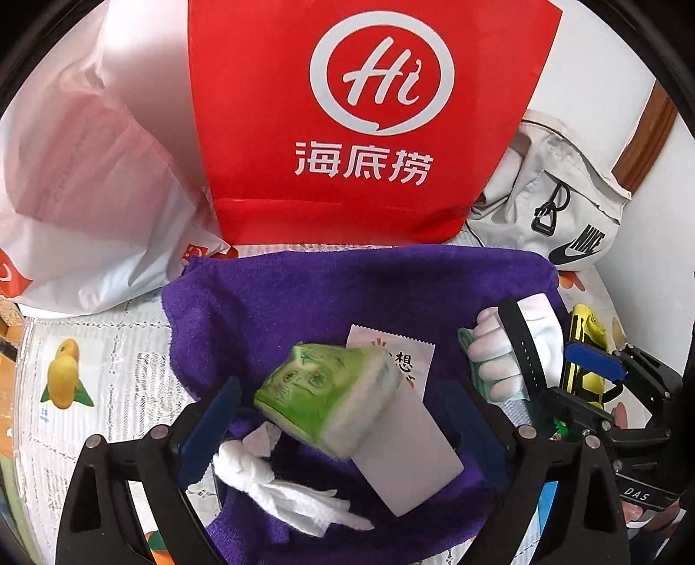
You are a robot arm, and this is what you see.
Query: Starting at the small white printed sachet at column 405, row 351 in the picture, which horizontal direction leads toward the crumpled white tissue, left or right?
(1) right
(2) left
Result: 2
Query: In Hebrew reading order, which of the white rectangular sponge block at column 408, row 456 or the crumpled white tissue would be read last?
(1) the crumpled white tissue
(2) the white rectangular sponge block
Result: 1
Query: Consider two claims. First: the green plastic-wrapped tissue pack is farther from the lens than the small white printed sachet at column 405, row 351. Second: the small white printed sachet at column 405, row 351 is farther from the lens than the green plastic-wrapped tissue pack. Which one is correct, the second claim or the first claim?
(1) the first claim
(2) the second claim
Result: 2
